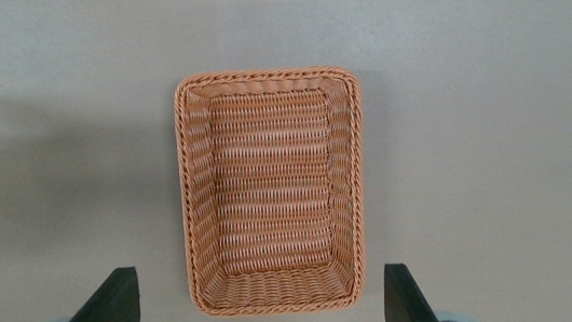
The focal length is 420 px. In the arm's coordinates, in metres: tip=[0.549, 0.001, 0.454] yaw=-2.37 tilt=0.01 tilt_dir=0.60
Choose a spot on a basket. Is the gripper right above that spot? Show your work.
Basket: pixel (269, 139)
Spot straight below the gripper: (282, 126)
Gap right in the image ≈ -0.020 m
Gap up in the image ≈ -0.019 m
Image right, in the arm's axes = (cos(yaw), sin(yaw)) = (cos(-2.37), sin(-2.37)) = (-0.717, -0.697)
Image up, in the arm's axes = (-sin(yaw), cos(yaw)) = (0.697, -0.717)
Move = gap right × image right + gap up × image up = -0.020 × (-0.717, -0.697) + (-0.019) × (0.697, -0.717) = (0.001, 0.028) m
Target = tip + move = (0.549, 0.001) + (0.001, 0.028) = (0.550, 0.029) m
Distance to move = √(0.001² + 0.028²) = 0.028 m
Lined up (within 0.02 m)? 0.028 ≥ 0.02, so no
